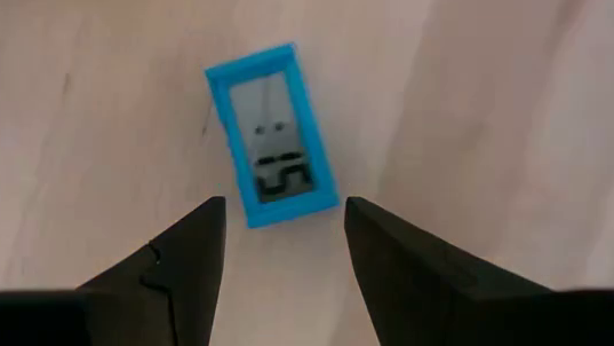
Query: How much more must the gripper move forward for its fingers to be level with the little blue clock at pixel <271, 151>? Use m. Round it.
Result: Around 0.03 meters.
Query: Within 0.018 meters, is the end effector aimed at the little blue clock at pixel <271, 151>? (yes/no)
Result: Yes.
